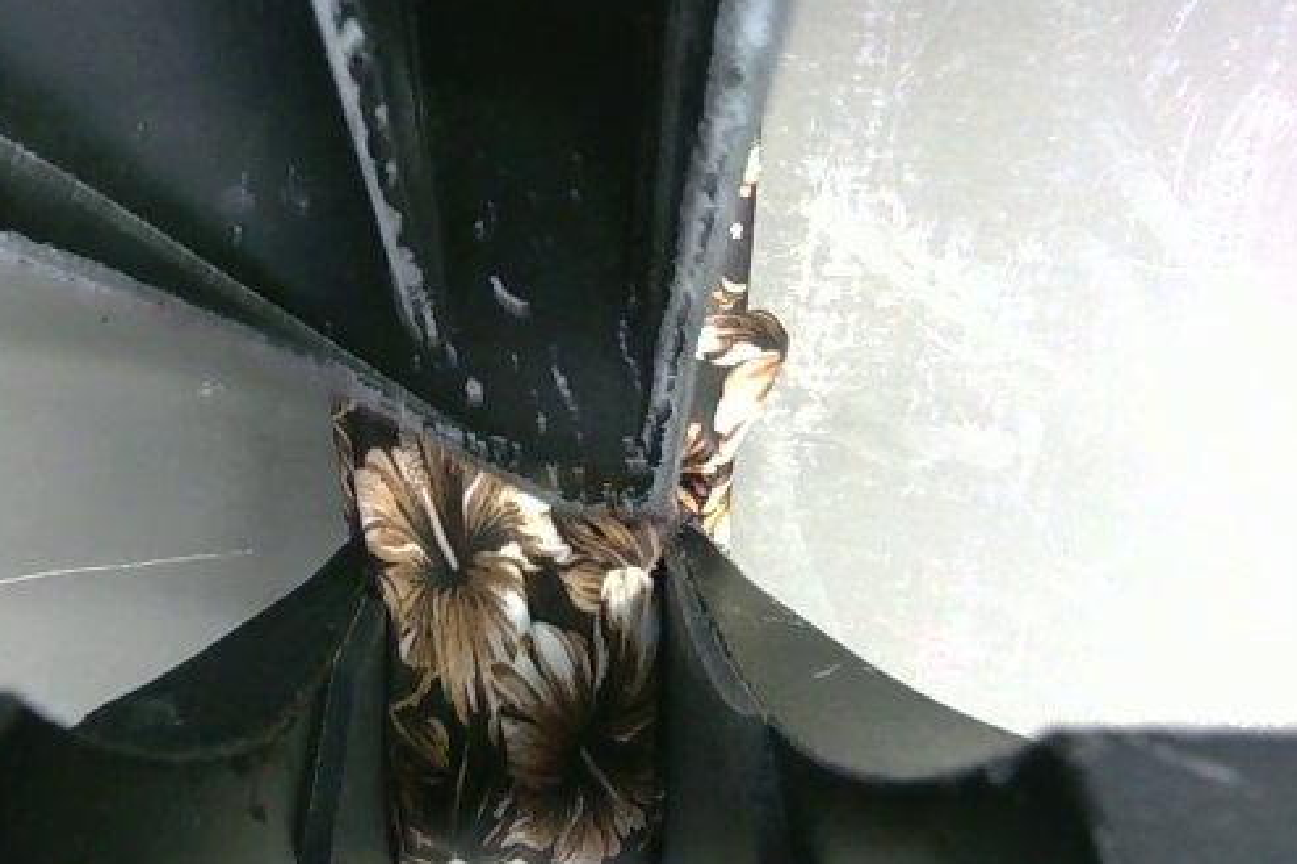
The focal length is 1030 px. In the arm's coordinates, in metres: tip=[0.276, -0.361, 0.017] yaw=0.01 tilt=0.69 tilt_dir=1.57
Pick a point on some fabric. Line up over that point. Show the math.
Fabric: pixel (523, 605)
Spot straight below the gripper: (534, 522)
Error right in the picture ≈ -0.001 m
Error up in the picture ≈ 0.002 m
Picture right, in the arm's axes = (cos(yaw), sin(yaw)) = (cos(0.01), sin(0.01)) = (1.000, 0.010)
Picture up, in the arm's axes = (-sin(yaw), cos(yaw)) = (-0.010, 1.000)
Move = error right * picture right + error up * picture up = -0.001 * (1.000, 0.010) + 0.002 * (-0.010, 1.000) = (-0.001, 0.002) m
Target = tip + move = (0.276, -0.361) + (-0.001, 0.002) = (0.275, -0.359) m
Length of the move = sqrt((-0.001)^2 + 0.002^2) = 0.002 m
Already lined up (within 0.02 m)? 0.002 < 0.02, so yes
